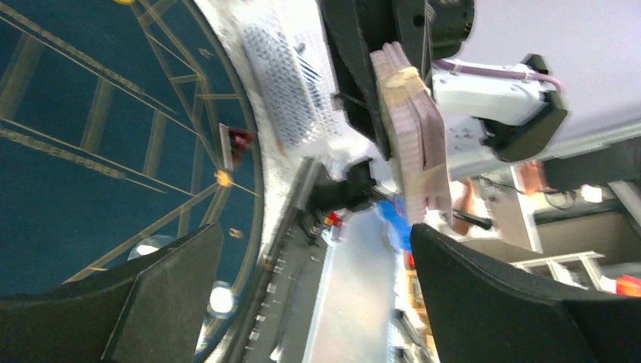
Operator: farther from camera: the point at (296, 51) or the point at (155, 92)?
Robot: the point at (296, 51)
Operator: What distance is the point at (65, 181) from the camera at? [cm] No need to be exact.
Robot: approximately 28cm
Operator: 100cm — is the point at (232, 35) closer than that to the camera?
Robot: yep
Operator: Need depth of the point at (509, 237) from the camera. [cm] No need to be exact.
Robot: approximately 108cm
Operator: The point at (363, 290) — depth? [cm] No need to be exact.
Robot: approximately 77cm
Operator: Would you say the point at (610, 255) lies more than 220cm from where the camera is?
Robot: yep
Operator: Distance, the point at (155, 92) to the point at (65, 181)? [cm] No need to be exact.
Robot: approximately 16cm
